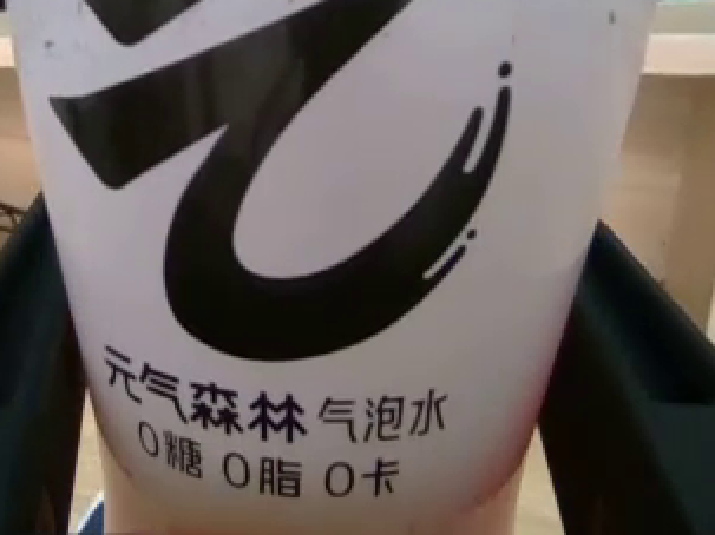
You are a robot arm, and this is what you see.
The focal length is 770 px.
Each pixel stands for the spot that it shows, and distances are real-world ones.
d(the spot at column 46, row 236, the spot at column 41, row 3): 4.2 centimetres.
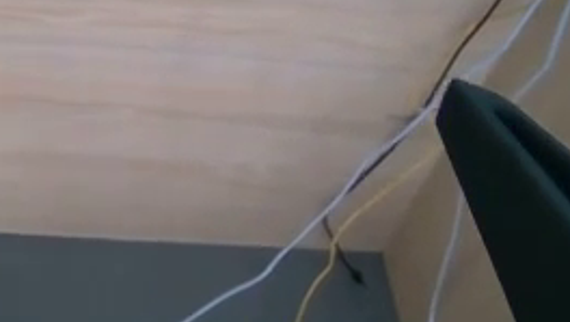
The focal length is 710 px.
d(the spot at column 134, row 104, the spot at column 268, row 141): 20.8 centimetres.
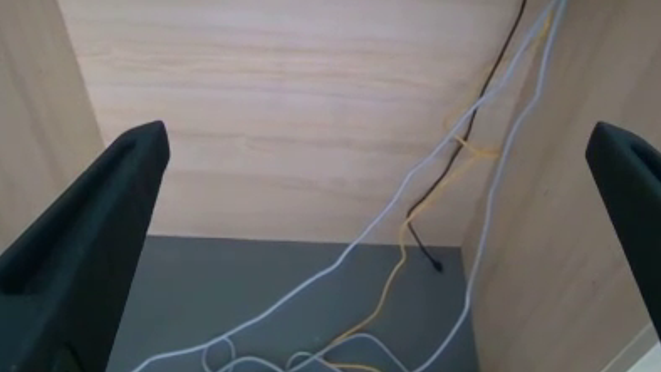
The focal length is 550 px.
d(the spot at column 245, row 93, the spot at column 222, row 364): 51.1 centimetres.
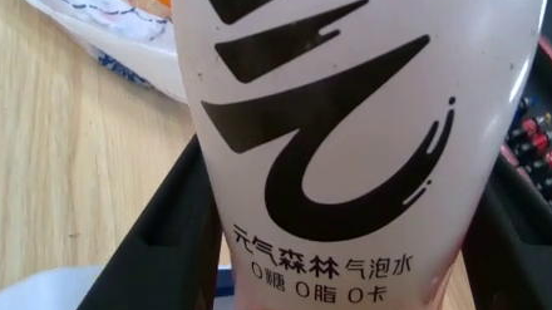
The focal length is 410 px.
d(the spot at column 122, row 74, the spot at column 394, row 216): 27.8 centimetres.
